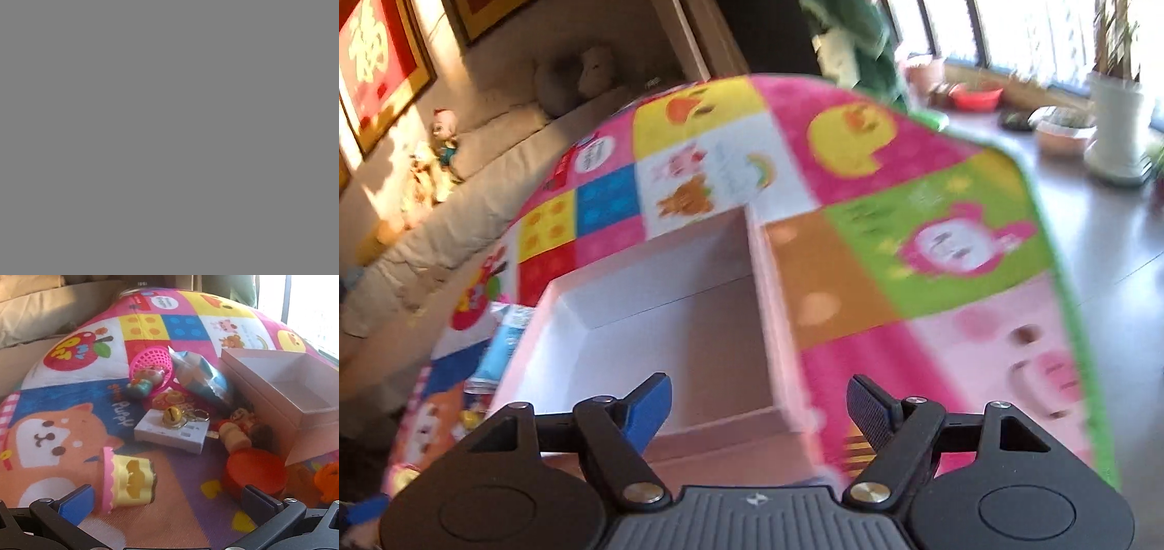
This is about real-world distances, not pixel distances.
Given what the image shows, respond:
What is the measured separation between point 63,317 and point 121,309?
28.52 inches

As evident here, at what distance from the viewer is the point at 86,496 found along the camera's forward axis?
119mm

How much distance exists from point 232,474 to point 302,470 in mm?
93

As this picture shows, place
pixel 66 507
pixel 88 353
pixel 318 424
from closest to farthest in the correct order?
pixel 66 507 → pixel 318 424 → pixel 88 353

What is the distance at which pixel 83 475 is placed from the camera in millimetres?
208

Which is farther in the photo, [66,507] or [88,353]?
[88,353]

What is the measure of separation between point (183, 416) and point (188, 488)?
0.297 feet

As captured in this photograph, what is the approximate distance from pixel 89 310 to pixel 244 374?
106.3cm

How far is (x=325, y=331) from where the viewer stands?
2.101 metres

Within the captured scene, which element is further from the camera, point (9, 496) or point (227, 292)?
point (227, 292)

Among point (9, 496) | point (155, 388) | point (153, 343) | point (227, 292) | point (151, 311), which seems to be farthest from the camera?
point (227, 292)

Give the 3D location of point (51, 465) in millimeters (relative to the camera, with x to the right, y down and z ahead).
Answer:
(-124, 54, 215)

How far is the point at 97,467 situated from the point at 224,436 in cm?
13.5

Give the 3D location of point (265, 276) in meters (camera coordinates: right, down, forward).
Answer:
(1.370, -1.975, 2.675)

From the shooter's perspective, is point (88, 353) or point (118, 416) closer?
point (118, 416)

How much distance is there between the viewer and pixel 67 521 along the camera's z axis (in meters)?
0.073

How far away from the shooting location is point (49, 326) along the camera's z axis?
1.039 metres

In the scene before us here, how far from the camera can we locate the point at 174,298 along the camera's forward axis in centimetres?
59.0

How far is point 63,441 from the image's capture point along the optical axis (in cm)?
25.0

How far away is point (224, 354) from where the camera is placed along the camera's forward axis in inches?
13.16

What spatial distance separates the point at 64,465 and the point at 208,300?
0.596m

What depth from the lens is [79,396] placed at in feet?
1.126

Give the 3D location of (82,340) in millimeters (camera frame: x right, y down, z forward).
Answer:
(-174, -148, 429)
